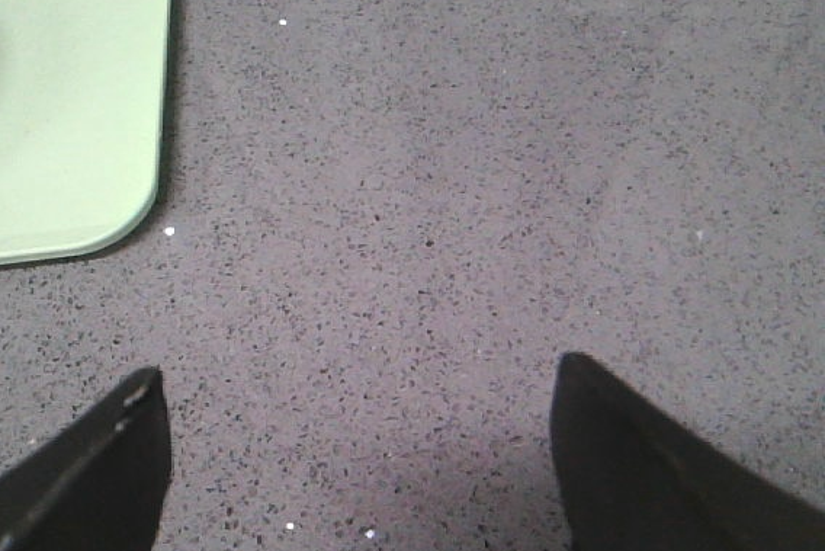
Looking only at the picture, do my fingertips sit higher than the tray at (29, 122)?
No.

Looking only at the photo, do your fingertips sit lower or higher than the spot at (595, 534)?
Higher.

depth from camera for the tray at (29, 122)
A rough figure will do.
About 37 cm.

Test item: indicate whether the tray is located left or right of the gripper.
Left.

